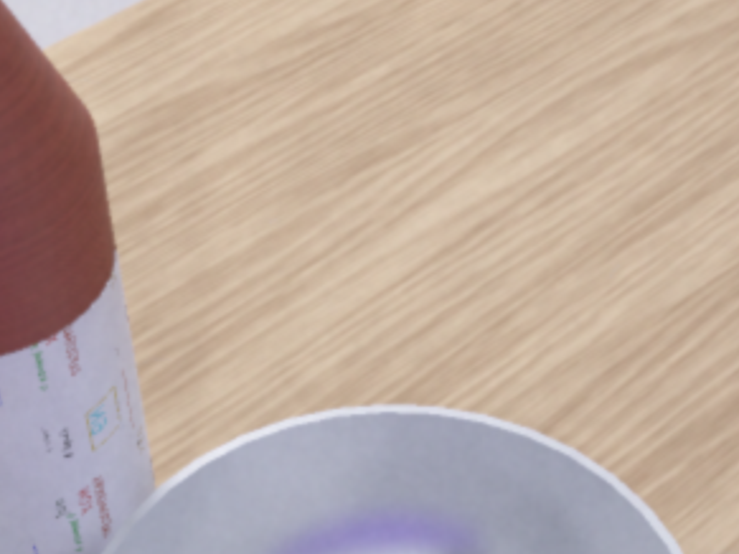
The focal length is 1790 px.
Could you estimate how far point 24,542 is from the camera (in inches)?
19.51

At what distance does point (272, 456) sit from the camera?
0.544 metres

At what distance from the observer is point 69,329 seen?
45.8 centimetres

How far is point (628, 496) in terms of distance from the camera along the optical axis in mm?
517

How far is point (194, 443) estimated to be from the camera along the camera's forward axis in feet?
2.068
